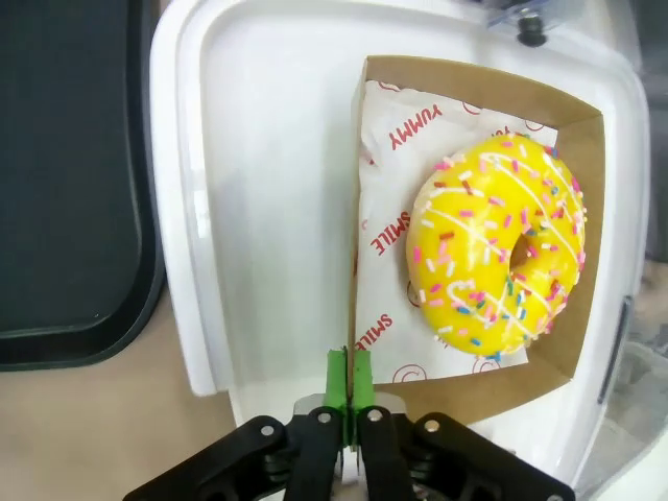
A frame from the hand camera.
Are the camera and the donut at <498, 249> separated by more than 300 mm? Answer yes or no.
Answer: No.
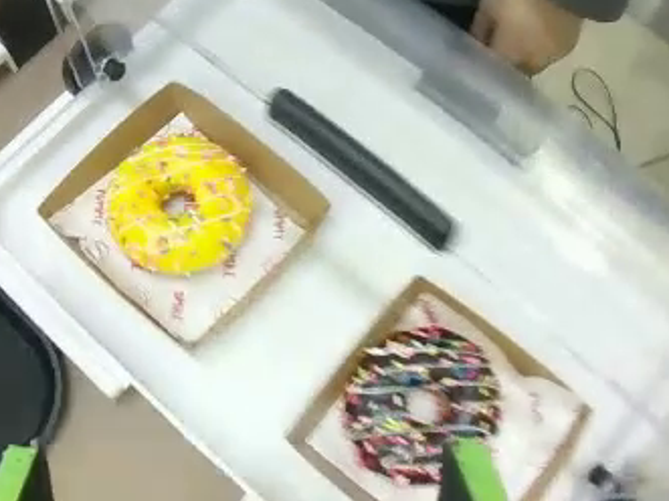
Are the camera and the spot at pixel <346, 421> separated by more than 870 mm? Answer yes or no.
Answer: No.
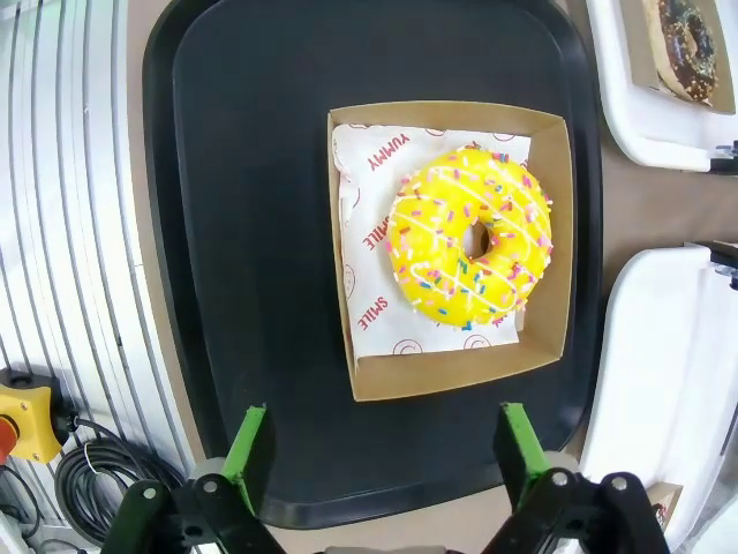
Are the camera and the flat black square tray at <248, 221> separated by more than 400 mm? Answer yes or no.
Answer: No.
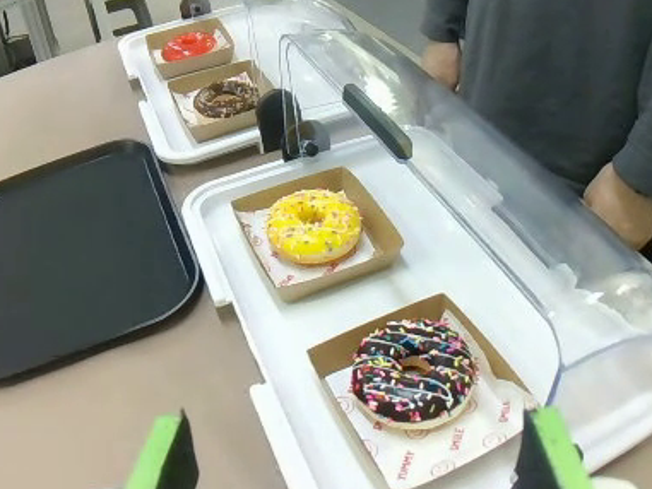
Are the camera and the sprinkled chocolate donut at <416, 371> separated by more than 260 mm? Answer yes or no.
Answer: Yes.
